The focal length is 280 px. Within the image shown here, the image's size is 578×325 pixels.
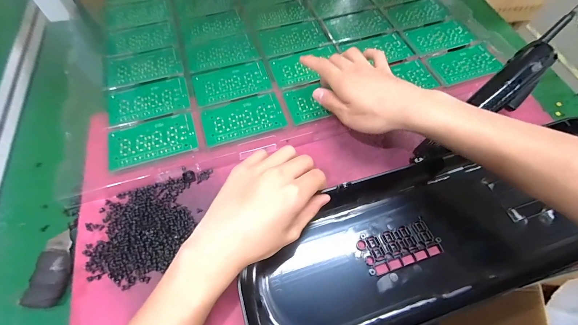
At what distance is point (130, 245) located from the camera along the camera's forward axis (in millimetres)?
289

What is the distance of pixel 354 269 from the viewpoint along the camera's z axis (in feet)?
0.941

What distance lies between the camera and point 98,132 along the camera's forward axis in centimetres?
37.1

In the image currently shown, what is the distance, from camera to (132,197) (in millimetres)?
318

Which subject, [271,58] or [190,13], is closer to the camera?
[271,58]

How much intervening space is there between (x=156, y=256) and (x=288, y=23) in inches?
15.96

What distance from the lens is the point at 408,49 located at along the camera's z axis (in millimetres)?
442

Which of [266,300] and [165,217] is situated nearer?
[266,300]

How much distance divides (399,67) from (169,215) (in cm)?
38.3

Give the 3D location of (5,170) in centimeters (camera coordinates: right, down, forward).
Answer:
(-35.0, 1.0, 34.3)

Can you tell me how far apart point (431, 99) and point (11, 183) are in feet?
1.584

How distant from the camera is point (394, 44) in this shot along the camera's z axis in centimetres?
44.9

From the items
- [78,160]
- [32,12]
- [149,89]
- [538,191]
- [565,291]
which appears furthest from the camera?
[565,291]

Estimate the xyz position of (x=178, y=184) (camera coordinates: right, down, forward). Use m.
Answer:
(-0.132, 0.026, 0.330)

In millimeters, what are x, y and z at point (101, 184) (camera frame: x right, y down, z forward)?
(-221, 26, 326)

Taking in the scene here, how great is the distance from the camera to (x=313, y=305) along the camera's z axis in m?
0.275

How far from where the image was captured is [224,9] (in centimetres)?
49.2

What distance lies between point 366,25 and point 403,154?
0.253 meters

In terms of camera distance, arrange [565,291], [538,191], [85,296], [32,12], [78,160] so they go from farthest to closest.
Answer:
[565,291] → [32,12] → [78,160] → [85,296] → [538,191]

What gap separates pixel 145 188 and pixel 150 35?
0.888ft

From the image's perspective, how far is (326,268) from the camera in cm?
29.1

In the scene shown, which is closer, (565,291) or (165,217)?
(165,217)

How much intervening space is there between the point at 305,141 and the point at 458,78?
256 mm
